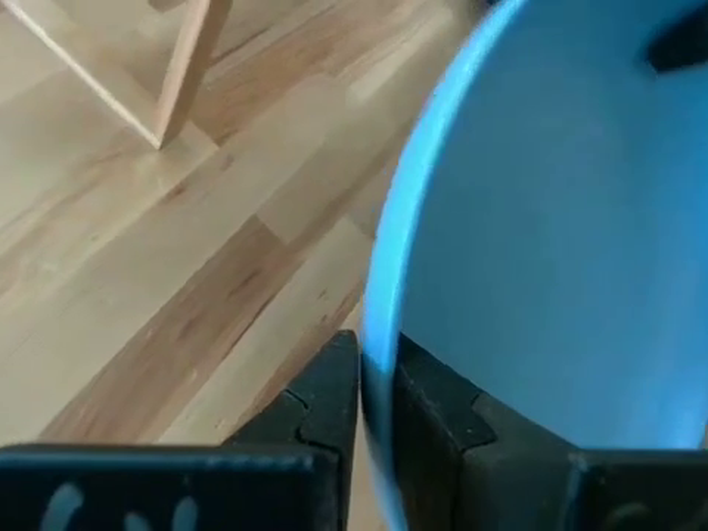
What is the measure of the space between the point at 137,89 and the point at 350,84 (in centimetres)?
16.6

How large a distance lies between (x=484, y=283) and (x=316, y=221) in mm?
201

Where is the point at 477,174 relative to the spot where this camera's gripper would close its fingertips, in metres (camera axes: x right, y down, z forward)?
(0.027, -0.043, 0.015)

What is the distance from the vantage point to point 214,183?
294 millimetres

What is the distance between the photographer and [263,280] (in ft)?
0.949

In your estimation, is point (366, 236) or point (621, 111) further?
point (366, 236)

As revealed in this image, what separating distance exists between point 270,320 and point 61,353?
0.111 metres

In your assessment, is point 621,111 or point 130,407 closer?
point 621,111

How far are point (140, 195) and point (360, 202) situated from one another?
150 millimetres

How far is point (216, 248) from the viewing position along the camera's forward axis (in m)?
0.281

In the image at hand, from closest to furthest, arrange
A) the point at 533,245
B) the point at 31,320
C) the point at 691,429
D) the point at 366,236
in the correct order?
the point at 533,245 → the point at 691,429 → the point at 31,320 → the point at 366,236

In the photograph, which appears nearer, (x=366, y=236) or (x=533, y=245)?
(x=533, y=245)

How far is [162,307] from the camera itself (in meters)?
0.255

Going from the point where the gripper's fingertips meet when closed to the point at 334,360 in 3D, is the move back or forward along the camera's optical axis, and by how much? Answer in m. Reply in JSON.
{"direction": "back", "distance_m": 0.023}

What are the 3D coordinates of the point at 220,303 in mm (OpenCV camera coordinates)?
(-77, 22, 271)

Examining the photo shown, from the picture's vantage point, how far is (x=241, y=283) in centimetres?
28.1

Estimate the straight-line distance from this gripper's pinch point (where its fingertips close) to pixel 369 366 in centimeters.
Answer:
2.1

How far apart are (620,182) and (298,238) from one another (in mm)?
191

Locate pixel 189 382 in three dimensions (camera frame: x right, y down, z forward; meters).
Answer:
(-0.088, 0.063, 0.249)

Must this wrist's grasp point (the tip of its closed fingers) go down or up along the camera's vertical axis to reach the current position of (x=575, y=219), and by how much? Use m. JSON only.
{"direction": "up", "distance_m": 0.036}

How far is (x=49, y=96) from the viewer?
0.848ft

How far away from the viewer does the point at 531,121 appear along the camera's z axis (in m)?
0.136

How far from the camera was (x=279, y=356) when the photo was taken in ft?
0.918

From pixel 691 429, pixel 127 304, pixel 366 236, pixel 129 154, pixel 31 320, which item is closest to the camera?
pixel 691 429

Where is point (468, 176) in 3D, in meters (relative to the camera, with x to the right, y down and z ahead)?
(0.029, -0.022, 0.122)

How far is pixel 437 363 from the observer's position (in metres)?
0.088

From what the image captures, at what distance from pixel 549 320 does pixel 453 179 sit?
0.232ft
